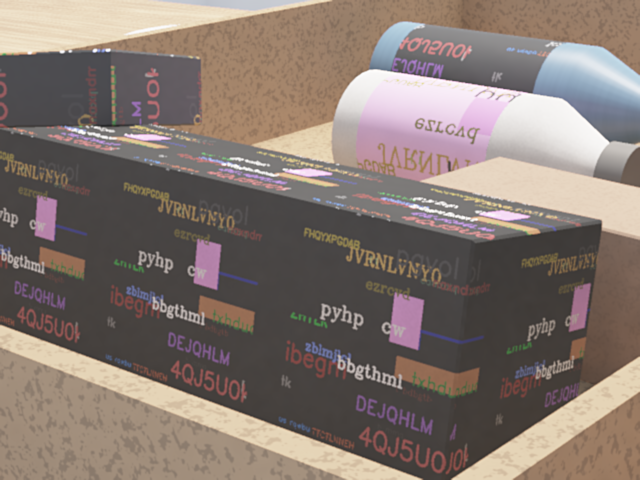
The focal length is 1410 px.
Measured in 3D, the distance from the bottle @ <467, 130> to pixel <333, 140> is 2.9 inches.
The box @ <99, 89> has a depth from the camera of 20.3 inches.
The bottle @ <467, 130> appears at a camera distance of 24.7 inches.
In this image, the depth of pixel <333, 140> is roughly 26.4 inches.
